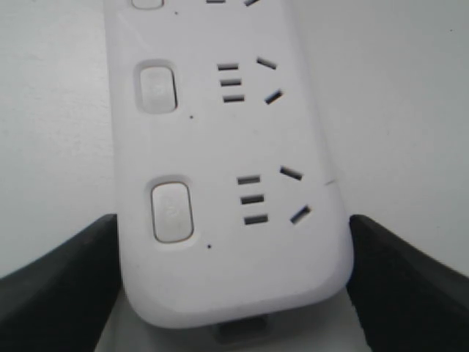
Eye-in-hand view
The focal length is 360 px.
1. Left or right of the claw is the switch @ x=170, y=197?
left
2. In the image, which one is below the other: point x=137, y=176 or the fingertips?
The fingertips
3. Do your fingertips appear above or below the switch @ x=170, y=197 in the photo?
Below
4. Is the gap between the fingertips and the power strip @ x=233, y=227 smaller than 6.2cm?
Yep
